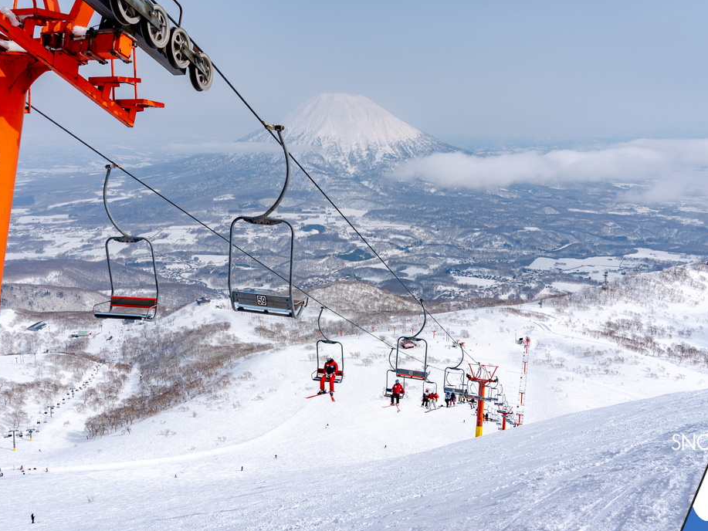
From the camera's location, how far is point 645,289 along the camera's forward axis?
69172mm

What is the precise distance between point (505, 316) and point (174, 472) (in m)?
38.2

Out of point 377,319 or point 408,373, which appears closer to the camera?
point 408,373

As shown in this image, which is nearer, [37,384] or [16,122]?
[16,122]

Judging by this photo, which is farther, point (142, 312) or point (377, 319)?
point (377, 319)

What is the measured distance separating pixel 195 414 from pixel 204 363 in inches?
484

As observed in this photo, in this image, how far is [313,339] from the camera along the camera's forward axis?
4412 cm

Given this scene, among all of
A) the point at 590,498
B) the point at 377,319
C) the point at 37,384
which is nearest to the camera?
the point at 590,498

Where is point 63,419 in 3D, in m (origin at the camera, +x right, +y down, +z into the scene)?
(-16.99, 8.98, 30.85)

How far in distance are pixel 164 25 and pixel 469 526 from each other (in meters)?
5.06

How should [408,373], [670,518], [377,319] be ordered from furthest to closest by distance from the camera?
[377,319], [408,373], [670,518]

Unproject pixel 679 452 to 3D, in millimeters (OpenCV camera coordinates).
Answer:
(3566, 2049, 6253)

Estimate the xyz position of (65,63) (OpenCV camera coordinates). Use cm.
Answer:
(-203, -142, 360)

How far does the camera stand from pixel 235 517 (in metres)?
8.72

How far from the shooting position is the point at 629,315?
195 ft

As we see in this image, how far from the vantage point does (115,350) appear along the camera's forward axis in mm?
50449

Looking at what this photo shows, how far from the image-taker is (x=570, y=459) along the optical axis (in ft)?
24.5

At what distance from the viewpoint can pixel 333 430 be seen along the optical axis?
947 inches

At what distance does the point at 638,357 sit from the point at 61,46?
40.9m

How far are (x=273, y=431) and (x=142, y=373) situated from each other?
21206 millimetres

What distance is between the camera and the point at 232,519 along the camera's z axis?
337 inches

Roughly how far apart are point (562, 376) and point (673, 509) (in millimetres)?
29928

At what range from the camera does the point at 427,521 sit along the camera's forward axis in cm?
597
